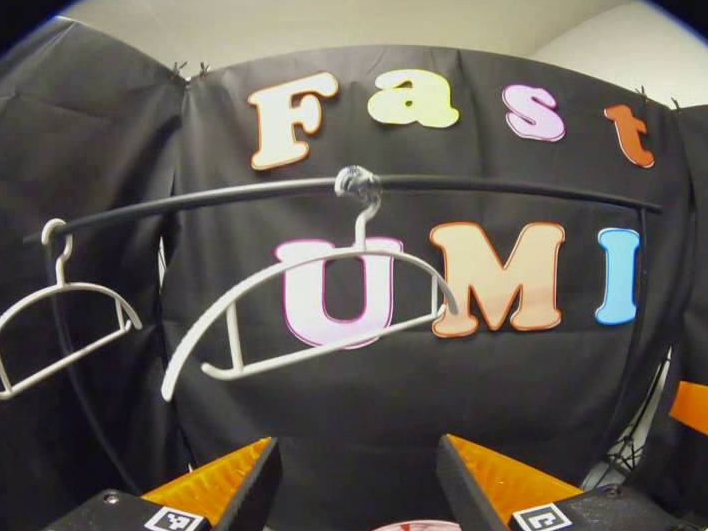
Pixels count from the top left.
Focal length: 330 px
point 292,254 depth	794 mm
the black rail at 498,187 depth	325 mm
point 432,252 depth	723 mm
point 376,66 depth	777 mm
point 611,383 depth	580 mm
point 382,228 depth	758 mm
